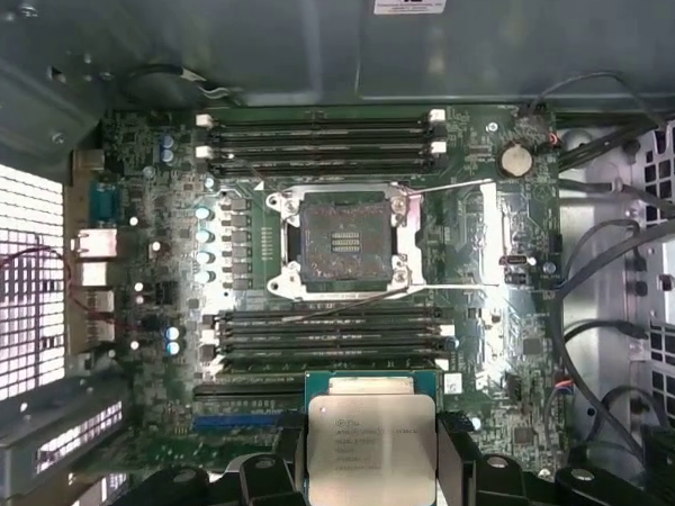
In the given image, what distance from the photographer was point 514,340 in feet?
0.955

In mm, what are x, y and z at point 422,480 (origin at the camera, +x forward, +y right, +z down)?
(142, 28, 74)

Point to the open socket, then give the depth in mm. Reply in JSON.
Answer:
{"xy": [343, 244], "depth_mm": 291}

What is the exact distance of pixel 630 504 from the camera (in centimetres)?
8.8

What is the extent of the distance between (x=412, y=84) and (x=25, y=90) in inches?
7.85

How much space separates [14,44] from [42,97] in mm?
27

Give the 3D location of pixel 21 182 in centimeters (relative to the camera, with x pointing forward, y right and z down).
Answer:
(22.7, -16.0, -3.6)

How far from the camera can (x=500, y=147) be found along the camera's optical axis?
0.296 metres

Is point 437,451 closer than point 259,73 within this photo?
Yes

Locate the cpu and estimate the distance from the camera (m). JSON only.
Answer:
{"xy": [372, 448], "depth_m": 0.143}

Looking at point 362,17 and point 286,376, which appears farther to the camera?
point 286,376

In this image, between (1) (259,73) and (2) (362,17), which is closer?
(2) (362,17)

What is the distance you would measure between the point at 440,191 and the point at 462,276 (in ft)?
0.190

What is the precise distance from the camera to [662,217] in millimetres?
284

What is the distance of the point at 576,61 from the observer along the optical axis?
9.47 inches

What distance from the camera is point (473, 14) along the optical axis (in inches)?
7.71

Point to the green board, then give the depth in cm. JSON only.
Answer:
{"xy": [483, 354], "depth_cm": 29.1}

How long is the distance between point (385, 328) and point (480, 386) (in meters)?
0.074

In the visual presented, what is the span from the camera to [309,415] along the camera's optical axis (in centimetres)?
14.4

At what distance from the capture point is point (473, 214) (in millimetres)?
295
